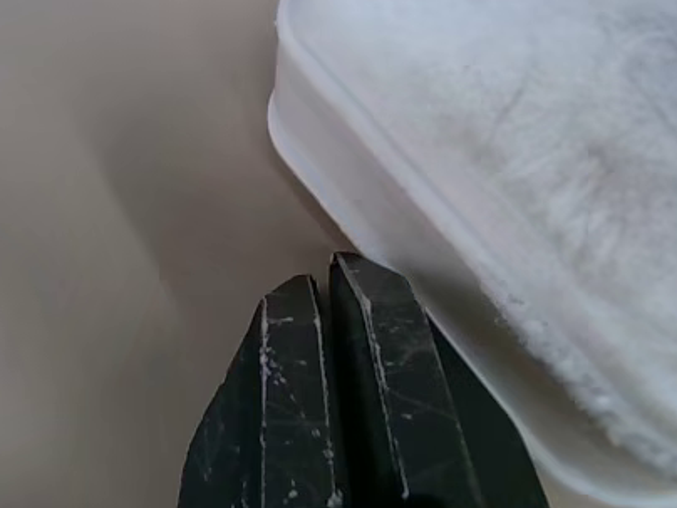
* **depth to the spot at (518,289):** 3.0 inches
* **estimated depth of the spot at (644,344):** 2.9 inches
* **distance camera to the spot at (444,20):** 3.8 inches
* **the spot at (444,20) → the spot at (295,39) length:** 0.8 inches
* **lens-to-spot at (295,39) distance:** 3.8 inches
